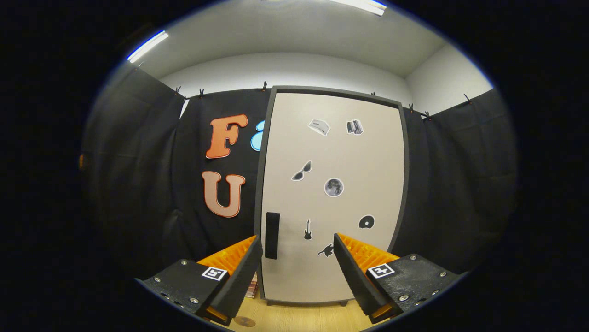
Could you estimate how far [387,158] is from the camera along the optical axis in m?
0.328

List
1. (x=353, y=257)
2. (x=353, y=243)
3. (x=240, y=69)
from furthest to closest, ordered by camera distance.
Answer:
(x=240, y=69) > (x=353, y=243) > (x=353, y=257)

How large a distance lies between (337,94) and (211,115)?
37.98 inches

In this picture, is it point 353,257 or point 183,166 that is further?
point 183,166

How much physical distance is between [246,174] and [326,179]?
65.7cm

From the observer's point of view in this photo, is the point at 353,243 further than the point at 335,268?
No

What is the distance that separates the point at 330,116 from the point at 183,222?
3.378 feet

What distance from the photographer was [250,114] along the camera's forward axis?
36.11 inches

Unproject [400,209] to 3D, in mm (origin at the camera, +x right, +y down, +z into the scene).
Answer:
(287, 123, 314)

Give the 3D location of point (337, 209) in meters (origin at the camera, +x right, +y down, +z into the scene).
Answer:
(0.099, 0.108, 0.331)

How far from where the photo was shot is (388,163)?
0.327 meters

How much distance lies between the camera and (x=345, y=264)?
0.098 metres

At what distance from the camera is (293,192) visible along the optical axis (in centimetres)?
33.8

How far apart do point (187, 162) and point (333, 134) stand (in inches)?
41.38

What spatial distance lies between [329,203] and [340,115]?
0.248m

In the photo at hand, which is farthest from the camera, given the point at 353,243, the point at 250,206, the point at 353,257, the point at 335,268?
the point at 250,206

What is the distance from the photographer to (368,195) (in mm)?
327

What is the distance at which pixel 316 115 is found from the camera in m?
0.348

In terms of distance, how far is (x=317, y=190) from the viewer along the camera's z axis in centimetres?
33.6

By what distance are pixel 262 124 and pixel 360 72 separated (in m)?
1.276

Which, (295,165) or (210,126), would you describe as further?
(210,126)

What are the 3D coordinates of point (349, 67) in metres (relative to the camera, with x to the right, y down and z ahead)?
(0.590, -1.256, 1.160)

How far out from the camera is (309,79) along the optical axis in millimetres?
1173
